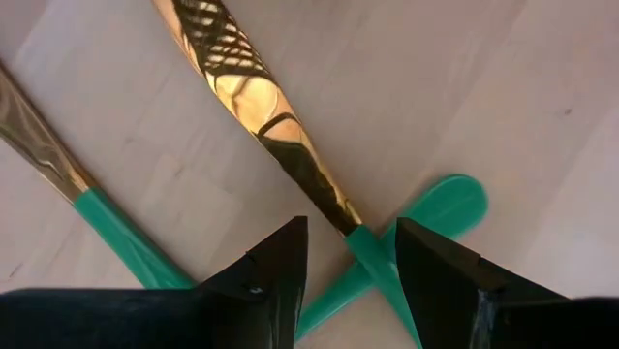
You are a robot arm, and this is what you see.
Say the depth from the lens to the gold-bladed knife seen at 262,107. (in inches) Estimated at 4.3 inches.
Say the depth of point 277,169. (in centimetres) It's roughly 11.3 centimetres from the lens.
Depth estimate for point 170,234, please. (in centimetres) 11.2 centimetres or so.
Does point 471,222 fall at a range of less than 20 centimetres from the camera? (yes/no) yes
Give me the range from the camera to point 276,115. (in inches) 4.3 inches, roughly.
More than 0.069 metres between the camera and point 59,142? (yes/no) yes
